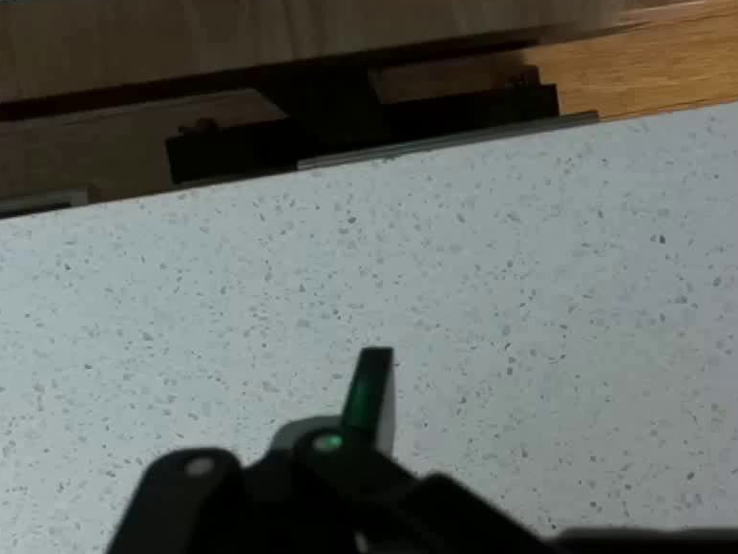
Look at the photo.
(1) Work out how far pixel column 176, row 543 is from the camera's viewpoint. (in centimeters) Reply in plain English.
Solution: The camera is separated from pixel column 176, row 543 by 9.4 centimeters.
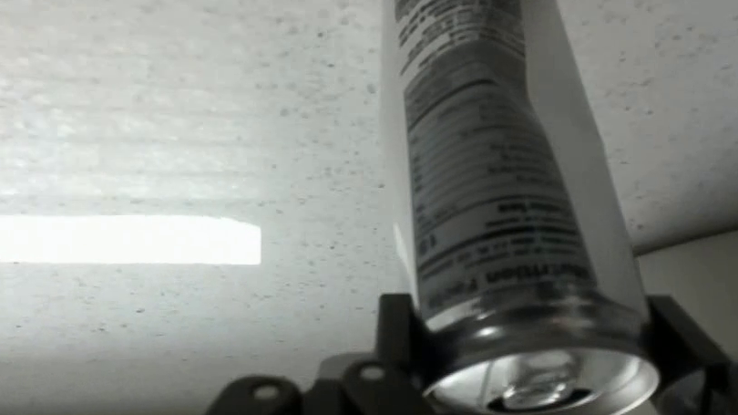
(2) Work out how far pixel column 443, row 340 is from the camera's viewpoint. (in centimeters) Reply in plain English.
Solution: The camera is separated from pixel column 443, row 340 by 13.7 centimeters.
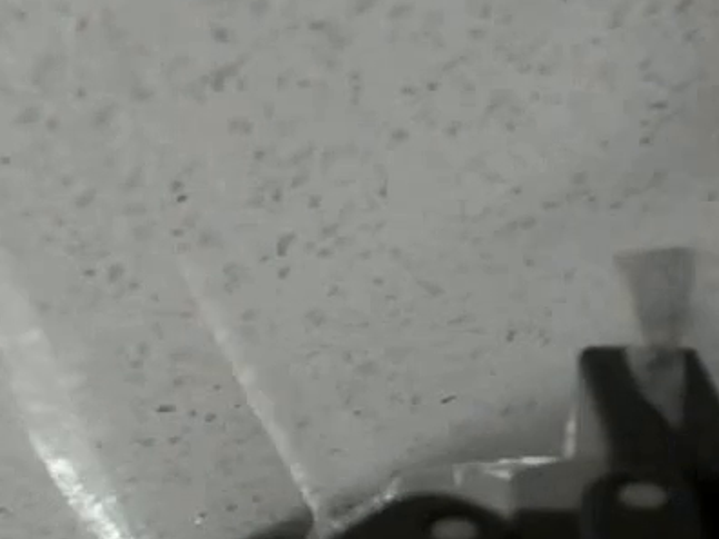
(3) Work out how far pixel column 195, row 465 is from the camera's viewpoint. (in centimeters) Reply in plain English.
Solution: The camera is separated from pixel column 195, row 465 by 26.6 centimeters.
